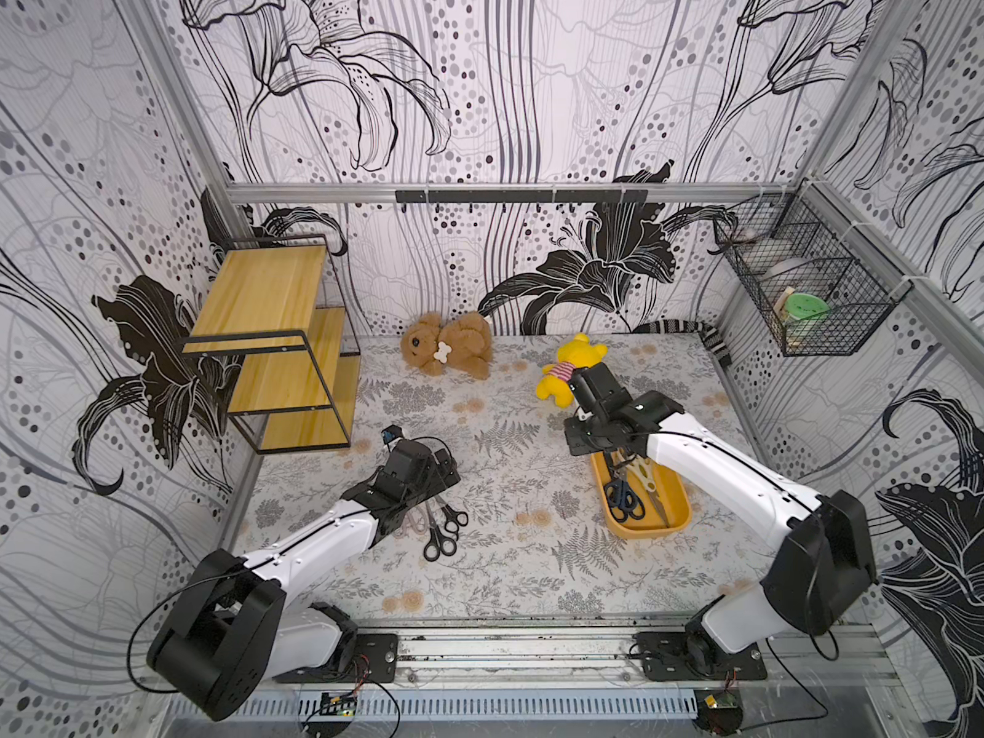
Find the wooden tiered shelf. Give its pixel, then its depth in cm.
(281, 307), 80.8 cm
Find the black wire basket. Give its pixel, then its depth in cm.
(821, 289), 82.8 cm
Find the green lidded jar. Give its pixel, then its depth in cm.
(801, 305), 81.2 cm
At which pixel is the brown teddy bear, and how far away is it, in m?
(464, 347), 1.080 m
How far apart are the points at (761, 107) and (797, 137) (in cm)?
10.9
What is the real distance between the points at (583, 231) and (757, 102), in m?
0.385
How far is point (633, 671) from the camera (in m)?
0.741
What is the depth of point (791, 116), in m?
0.849
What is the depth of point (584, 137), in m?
0.876
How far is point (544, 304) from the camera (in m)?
1.198
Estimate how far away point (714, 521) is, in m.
0.905
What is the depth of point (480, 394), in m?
1.121
